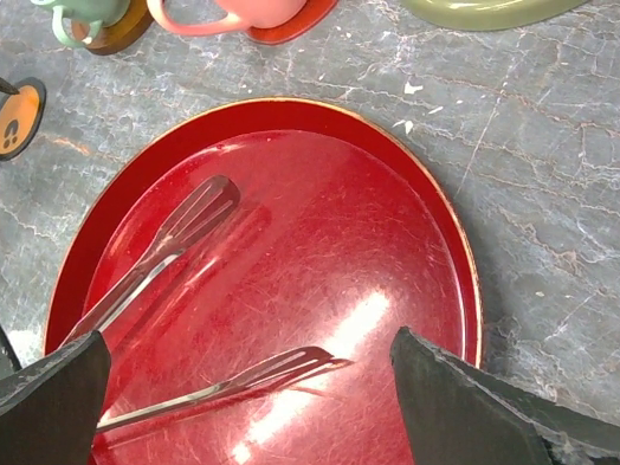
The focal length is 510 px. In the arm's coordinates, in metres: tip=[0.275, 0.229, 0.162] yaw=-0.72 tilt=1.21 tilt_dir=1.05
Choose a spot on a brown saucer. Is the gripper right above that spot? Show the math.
Brown saucer: at (118, 34)
Going straight down, the gripper lands at: (382, 383)
Error right in the picture ≈ -0.205 m
Error up in the picture ≈ 0.306 m
Picture right, in the arm's axes = (cos(yaw), sin(yaw)) = (cos(-0.72), sin(-0.72)) = (0.752, -0.659)
Picture up, in the arm's axes = (-sin(yaw), cos(yaw)) = (0.659, 0.752)
Move = error right × picture right + error up × picture up = -0.205 × (0.752, -0.659) + 0.306 × (0.659, 0.752) = (0.047, 0.365) m
Target = tip + move = (0.275, 0.229) + (0.047, 0.365) = (0.322, 0.594) m
Length of the move = √(0.047² + 0.365²) = 0.368 m
Lined up (within 0.02 m)? 0.368 ≥ 0.02, so no
